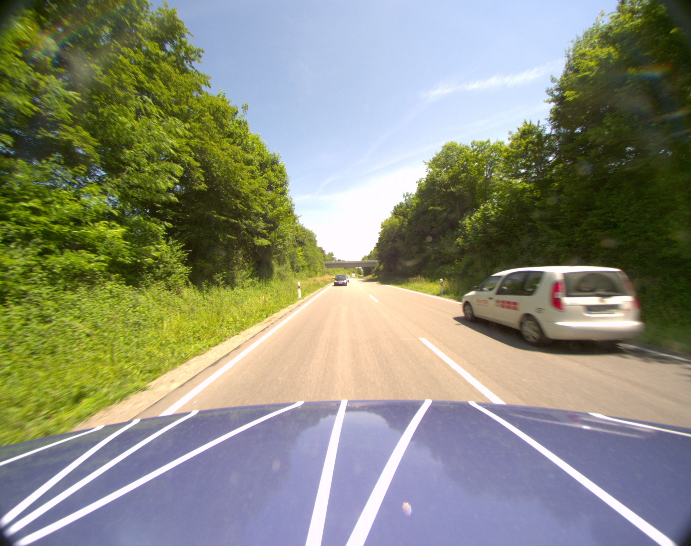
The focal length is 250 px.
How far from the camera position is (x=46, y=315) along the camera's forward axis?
213 inches

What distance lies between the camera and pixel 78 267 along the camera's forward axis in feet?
20.3

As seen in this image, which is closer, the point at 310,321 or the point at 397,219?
the point at 310,321

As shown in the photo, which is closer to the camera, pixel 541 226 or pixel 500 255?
pixel 541 226

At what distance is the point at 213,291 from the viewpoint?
525 inches

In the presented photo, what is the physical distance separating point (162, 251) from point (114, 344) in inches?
168

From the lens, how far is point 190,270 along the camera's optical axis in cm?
1086

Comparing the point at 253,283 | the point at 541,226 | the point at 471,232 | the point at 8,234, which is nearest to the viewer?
the point at 8,234

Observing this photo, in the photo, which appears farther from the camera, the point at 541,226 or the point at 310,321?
the point at 541,226

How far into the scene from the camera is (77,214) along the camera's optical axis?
22.7 feet

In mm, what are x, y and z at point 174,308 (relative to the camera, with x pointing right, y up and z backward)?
(-6053, -1252, -8741)

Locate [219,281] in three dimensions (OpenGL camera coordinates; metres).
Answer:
(-7.16, -0.48, -14.00)

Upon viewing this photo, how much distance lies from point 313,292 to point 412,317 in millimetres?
14418

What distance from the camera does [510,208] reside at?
16799 mm

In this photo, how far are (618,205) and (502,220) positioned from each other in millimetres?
7891

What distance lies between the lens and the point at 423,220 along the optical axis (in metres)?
36.2

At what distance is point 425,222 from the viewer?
3845 cm

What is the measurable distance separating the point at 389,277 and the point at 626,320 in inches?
2076

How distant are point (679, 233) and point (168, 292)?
1799 cm

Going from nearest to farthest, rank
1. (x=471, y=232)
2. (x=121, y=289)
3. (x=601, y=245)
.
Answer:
(x=121, y=289) → (x=601, y=245) → (x=471, y=232)

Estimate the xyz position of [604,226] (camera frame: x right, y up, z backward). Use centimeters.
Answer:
(1082, 193, -1047)

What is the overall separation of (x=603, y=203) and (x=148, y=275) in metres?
18.6

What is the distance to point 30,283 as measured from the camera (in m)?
5.81
